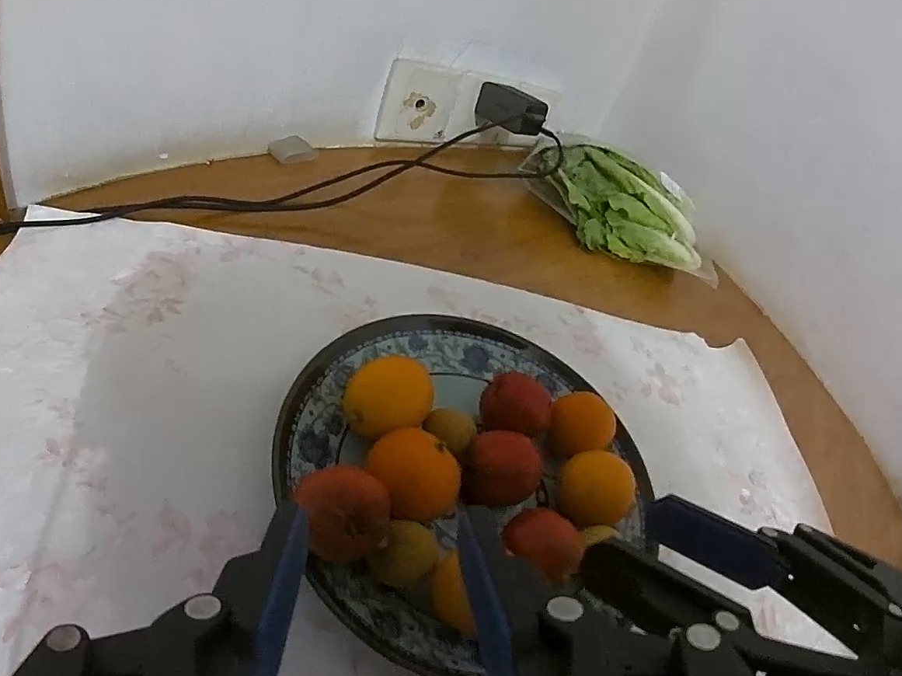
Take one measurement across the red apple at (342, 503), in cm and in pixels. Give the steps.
Actual span ≈ 3.1 cm
Opposite edges: (329, 467), (363, 559)
Apparent span = sqrt((363 - 329)^2 + (559 - 467)^2) = 98 px
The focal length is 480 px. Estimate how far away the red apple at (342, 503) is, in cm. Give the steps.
Depth = focal length * actual span / apparent span = 480 * 3.1 / 98 = 15.2 cm
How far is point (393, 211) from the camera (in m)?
0.347
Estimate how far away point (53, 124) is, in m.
0.231
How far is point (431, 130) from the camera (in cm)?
43.9
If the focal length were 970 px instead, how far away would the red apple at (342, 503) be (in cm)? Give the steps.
Depth = focal length * actual span / apparent span = 970 * 3.1 / 98 = 30.7 cm
